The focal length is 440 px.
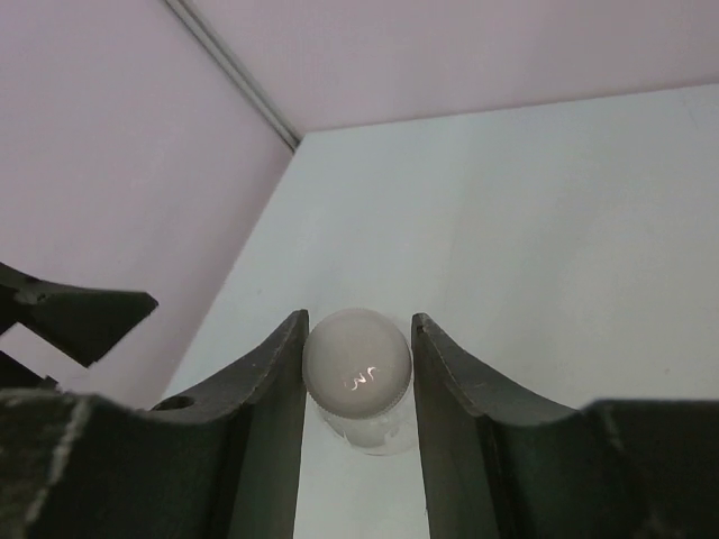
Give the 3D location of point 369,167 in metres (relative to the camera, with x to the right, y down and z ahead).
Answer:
(0.008, -0.187, 0.787)

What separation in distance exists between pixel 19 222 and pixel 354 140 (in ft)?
1.826

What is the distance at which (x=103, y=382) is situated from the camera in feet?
2.380

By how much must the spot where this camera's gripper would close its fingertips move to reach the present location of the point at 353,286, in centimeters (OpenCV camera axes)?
(-1.6, 0.5, 50.8)

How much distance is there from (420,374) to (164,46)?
0.833m

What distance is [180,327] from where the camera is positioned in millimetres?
827

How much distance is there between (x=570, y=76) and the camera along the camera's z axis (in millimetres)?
613

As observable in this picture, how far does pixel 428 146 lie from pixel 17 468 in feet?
2.469

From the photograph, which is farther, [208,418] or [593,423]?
[208,418]

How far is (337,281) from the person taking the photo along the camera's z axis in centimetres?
68.0

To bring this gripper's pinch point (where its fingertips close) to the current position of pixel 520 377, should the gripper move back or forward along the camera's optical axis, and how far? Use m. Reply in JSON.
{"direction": "forward", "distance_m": 0.319}

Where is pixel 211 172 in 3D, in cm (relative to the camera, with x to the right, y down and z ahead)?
(-29.5, -19.3, 84.5)

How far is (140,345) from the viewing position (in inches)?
30.30

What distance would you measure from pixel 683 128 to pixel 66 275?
2.858ft

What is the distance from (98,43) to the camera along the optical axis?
66.6cm

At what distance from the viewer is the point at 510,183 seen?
0.611 meters

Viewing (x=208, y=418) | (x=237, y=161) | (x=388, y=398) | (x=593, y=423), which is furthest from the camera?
(x=237, y=161)

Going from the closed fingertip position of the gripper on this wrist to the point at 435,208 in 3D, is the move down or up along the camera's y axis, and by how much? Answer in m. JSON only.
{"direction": "up", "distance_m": 0.113}

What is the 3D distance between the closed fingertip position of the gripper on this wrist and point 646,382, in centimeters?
38.2

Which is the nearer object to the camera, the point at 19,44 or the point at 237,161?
the point at 19,44

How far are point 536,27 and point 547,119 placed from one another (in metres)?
0.126

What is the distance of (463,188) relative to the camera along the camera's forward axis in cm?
65.1

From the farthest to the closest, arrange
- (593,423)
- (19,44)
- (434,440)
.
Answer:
(19,44) → (434,440) → (593,423)

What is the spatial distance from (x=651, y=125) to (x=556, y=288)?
25.2cm

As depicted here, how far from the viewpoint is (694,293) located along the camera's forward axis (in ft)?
1.399

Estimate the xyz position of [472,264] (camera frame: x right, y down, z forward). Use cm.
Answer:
(14.1, -1.0, 57.5)

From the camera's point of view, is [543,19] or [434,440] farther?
[543,19]
